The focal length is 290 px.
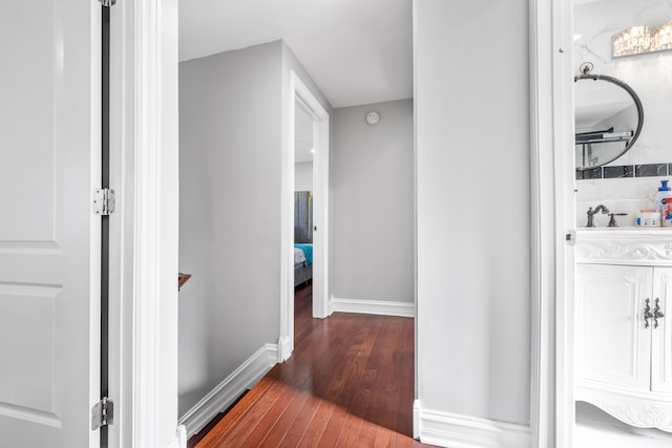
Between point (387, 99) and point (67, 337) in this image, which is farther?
point (387, 99)

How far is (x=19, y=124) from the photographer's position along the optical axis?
113 cm

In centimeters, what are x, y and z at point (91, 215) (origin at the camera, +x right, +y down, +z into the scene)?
(-88, -3, 104)

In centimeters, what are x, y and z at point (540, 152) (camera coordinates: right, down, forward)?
(83, -29, 118)

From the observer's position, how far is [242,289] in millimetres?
2342

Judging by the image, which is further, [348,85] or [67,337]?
[348,85]

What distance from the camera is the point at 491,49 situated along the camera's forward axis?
1274 millimetres

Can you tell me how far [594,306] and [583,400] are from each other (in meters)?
0.47

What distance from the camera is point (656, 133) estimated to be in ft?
5.66

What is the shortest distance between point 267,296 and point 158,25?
1.76 meters

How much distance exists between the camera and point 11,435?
3.80 feet

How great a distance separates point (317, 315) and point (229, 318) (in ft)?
3.74

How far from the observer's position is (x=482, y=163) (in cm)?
129

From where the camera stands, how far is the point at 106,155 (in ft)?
3.59

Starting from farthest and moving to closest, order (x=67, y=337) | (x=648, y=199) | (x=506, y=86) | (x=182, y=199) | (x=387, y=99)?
(x=387, y=99) > (x=182, y=199) > (x=648, y=199) > (x=506, y=86) > (x=67, y=337)

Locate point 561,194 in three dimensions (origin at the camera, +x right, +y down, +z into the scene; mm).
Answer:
(900, -117, 1157)

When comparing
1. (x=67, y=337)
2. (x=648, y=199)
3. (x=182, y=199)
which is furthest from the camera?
(x=182, y=199)

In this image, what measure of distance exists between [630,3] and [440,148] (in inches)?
67.7

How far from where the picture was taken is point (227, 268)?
7.88 feet

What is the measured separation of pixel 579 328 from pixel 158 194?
202 cm

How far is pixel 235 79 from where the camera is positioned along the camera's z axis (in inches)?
95.6

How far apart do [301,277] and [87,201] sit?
403 centimetres

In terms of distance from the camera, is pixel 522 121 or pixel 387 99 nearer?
pixel 522 121
